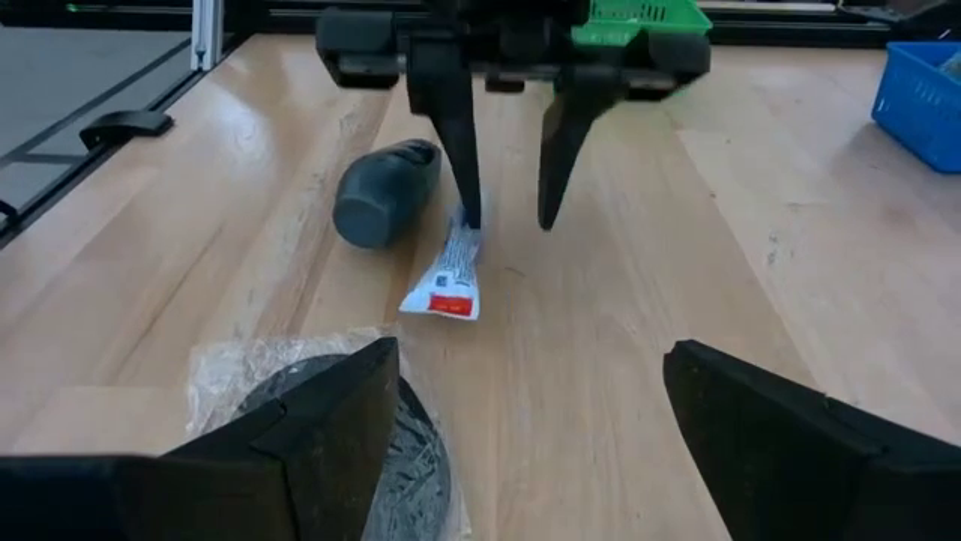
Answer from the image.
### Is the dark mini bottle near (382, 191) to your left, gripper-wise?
yep

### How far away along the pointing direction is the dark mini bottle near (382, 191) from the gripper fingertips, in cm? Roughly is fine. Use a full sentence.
Along the tool axis, the dark mini bottle near (382, 191) sits beyond the tool tip by 15 cm.

